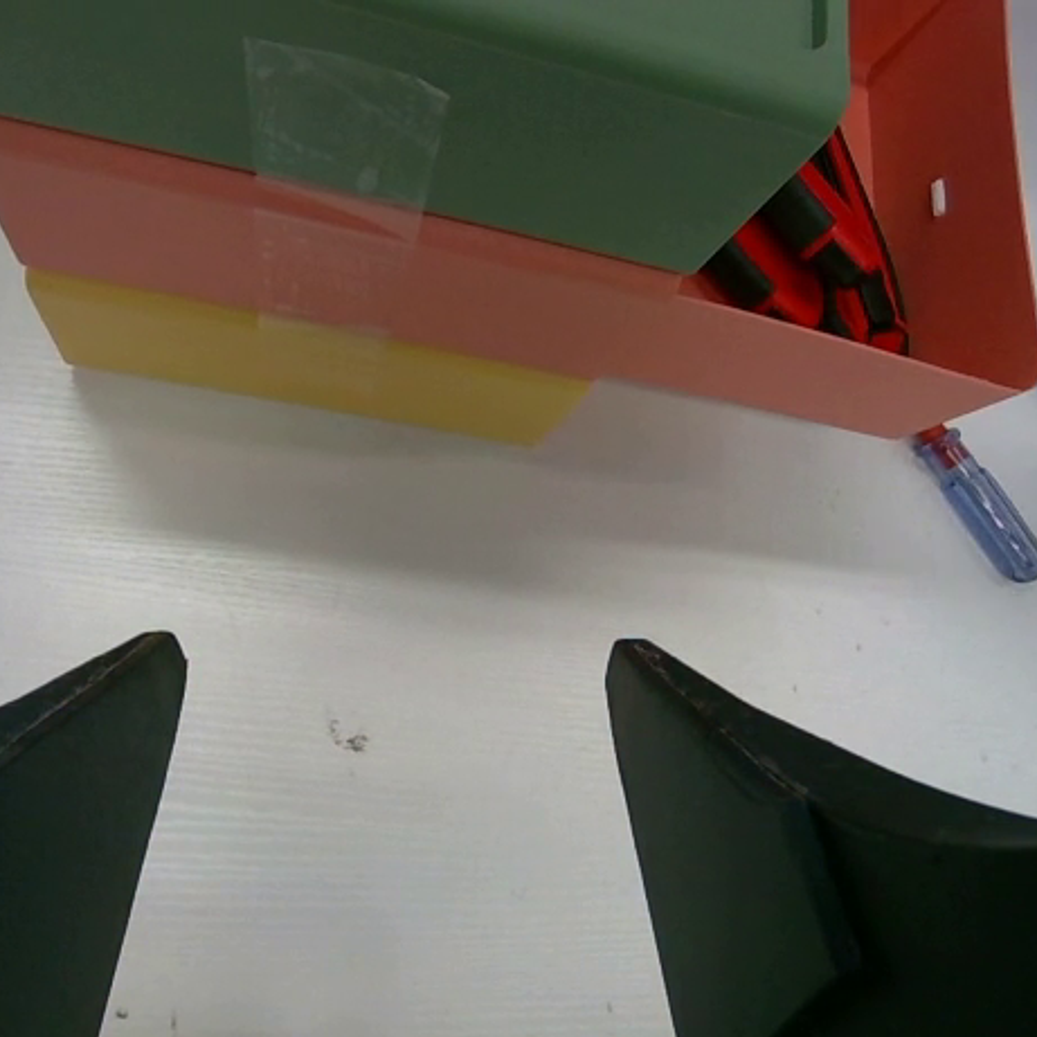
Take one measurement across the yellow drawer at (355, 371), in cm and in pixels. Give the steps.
Actual size: about 19.6 cm
Endpoints: (39, 314), (570, 411)
Size in pixels = sqrt((570 - 39)^2 + (411 - 314)^2) = 540 px
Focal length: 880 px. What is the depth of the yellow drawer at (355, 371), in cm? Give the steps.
Distance from the camera = focal length * actual size / size in pixels = 880 * 19.6 / 540 = 31.9 cm
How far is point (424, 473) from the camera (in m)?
0.372
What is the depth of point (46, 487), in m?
0.341
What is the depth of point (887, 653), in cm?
39.7
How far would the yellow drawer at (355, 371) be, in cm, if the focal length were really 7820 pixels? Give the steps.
Distance from the camera = focal length * actual size / size in pixels = 7820 * 19.6 / 540 = 283.8 cm
